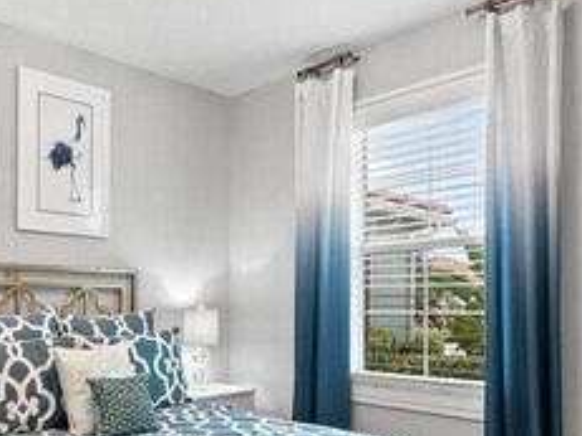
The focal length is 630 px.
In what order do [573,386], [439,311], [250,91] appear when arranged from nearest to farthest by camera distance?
[573,386]
[439,311]
[250,91]

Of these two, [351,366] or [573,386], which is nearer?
[573,386]

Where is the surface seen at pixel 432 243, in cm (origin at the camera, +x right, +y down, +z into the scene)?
(74, 16, 353)

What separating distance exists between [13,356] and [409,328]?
211 centimetres

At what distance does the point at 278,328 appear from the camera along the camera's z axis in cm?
415

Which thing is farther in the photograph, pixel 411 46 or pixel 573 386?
pixel 411 46

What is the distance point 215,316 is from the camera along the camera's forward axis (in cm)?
400

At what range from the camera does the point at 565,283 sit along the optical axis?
2.95 metres

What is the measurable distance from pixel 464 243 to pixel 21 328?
89.1 inches

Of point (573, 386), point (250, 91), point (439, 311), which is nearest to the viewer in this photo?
point (573, 386)

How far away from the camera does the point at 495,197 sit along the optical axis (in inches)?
123

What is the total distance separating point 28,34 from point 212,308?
6.68 feet

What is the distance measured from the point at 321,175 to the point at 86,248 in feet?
4.83

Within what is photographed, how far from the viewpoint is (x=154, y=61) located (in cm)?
404

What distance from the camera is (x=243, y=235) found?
4.44 metres

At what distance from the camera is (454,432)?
3247mm

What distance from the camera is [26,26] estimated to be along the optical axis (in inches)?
137

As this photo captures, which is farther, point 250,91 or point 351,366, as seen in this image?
point 250,91

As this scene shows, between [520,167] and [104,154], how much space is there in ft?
7.56

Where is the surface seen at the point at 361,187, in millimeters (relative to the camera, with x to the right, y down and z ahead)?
(391, -149, 3870)

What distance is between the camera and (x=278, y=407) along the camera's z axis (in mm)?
4055

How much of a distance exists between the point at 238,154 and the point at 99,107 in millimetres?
1097

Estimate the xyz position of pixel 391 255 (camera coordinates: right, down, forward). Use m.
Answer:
(0.55, 0.24, 3.70)
